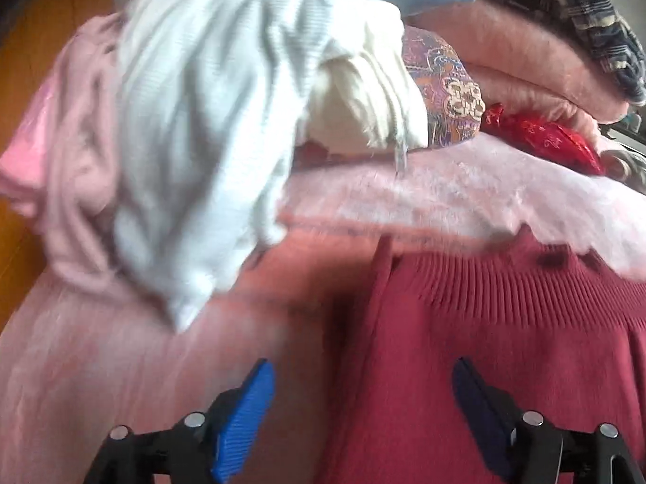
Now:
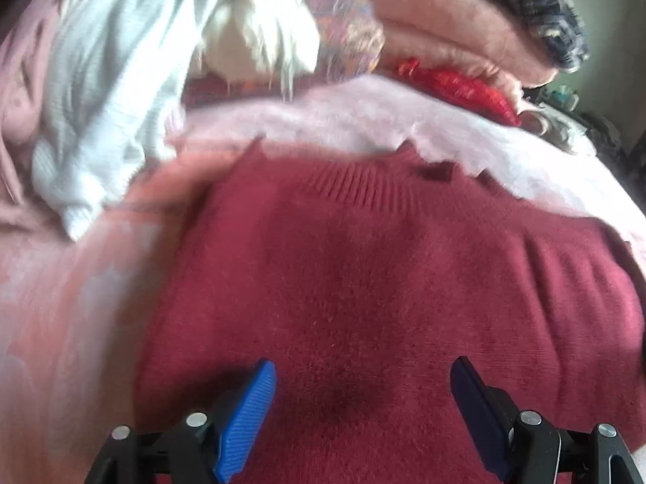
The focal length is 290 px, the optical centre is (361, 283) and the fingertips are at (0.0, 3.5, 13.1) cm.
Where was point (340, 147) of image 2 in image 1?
[460, 232]
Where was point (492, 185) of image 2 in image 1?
[598, 265]
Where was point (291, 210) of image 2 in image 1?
[438, 332]
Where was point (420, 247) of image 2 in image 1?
[551, 362]
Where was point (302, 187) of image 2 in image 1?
[442, 299]
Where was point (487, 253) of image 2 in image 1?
[601, 355]
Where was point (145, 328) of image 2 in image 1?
[305, 453]
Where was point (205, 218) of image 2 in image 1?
[356, 340]
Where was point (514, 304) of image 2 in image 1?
[619, 401]
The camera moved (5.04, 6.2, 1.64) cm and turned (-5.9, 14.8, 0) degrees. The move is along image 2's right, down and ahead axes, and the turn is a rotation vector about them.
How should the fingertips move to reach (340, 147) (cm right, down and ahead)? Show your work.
Same point in image 1: (460, 232)
Lens distortion: too large to triangulate
Depth by eye: about 29.1 cm
Right of the camera: about -2.4 cm
Down from the camera: about -14.9 cm
Offset = (right, down, depth) - fingertips = (-2.4, -14.9, 29.1) - (0.0, 3.5, 13.1) = (-2.4, -18.4, 16.0) cm
Between the fingers? no
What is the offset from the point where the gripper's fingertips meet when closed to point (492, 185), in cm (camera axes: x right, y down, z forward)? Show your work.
Same point in image 1: (598, 265)
Lens distortion: too large to triangulate
Depth by eye: about 28.9 cm
Right of the camera: about 14.7 cm
Down from the camera: about -11.0 cm
Offset = (right, down, depth) - fingertips = (14.7, -11.0, 28.9) - (0.0, 3.5, 13.1) = (14.7, -14.5, 15.8) cm
Between the fingers? no
